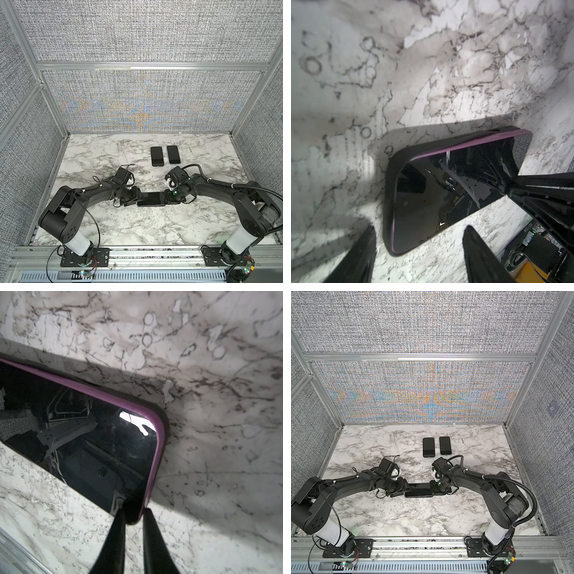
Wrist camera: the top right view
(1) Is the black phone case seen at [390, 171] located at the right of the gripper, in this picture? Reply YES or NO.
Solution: NO
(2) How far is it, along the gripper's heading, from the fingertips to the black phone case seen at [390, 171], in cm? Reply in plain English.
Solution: Moving straight along its axis, the tool tip reaches the level of the black phone case seen at [390, 171] after 0.9 centimetres.
